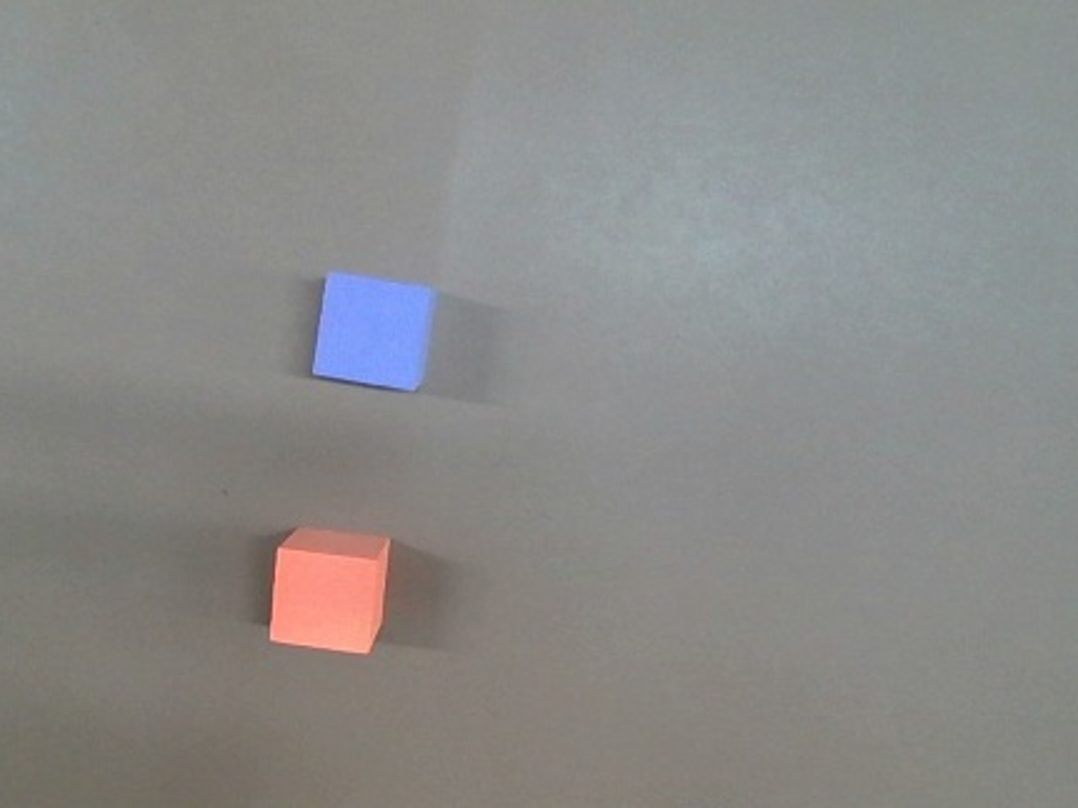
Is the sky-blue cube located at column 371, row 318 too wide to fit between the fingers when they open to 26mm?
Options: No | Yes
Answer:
Yes
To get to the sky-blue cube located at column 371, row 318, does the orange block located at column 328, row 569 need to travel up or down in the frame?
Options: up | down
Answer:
up
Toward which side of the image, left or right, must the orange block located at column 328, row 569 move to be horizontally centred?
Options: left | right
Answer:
right
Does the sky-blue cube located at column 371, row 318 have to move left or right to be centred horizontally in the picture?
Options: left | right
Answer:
right
